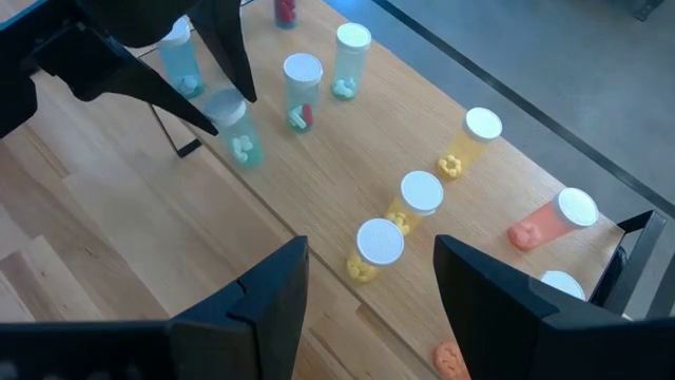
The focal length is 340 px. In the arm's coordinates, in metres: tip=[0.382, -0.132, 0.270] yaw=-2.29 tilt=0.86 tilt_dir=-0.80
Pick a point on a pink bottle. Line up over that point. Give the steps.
Pink bottle: pixel (567, 214)
Going straight down, the gripper lands at: (329, 336)
Offset right in the image ~ 0.136 m
Offset up in the image ~ 0.051 m
Image right, in the arm's axes = (cos(yaw), sin(yaw)) = (cos(-2.29), sin(-2.29)) = (-0.659, -0.752)
Image up, in the arm's axes = (-sin(yaw), cos(yaw)) = (0.752, -0.659)
Move = offset right * image right + offset up * image up = 0.136 * (-0.659, -0.752) + 0.051 * (0.752, -0.659) = (-0.051, -0.136) m
New position = tip + move = (0.382, -0.132) + (-0.051, -0.136) = (0.331, -0.268) m
Distance to move = sqrt((-0.051)**2 + (-0.136)**2) = 0.145 m
Lined up already (within 0.02 m)? 0.145 >= 0.02, so no
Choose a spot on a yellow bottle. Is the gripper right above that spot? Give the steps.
Yellow bottle: pixel (375, 253)
Going straight down, the gripper lands at: (329, 336)
Offset right in the image ~ 0.013 m
Offset up in the image ~ 0.022 m
Image right, in the arm's axes = (cos(yaw), sin(yaw)) = (cos(-2.29), sin(-2.29)) = (-0.659, -0.752)
Image up, in the arm's axes = (-sin(yaw), cos(yaw)) = (0.752, -0.659)
Move = offset right * image right + offset up * image up = 0.013 * (-0.659, -0.752) + 0.022 * (0.752, -0.659) = (0.008, -0.024) m
New position = tip + move = (0.382, -0.132) + (0.008, -0.024) = (0.390, -0.156) m
Distance to move = sqrt(0.008**2 + (-0.024)**2) = 0.025 m
Lined up (within 0.02 m)? 0.025 >= 0.02, so no
